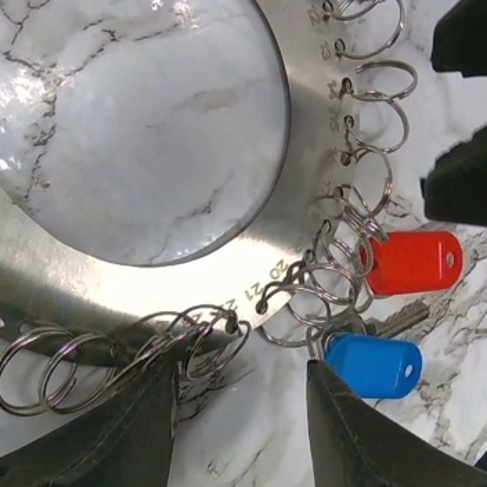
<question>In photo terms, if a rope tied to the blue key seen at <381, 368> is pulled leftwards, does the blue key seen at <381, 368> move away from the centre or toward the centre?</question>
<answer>toward the centre</answer>
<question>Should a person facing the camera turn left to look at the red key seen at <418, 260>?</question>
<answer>yes</answer>
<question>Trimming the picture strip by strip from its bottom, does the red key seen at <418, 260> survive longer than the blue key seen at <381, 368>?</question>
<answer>yes</answer>
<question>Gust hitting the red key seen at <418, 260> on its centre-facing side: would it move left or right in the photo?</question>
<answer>right</answer>
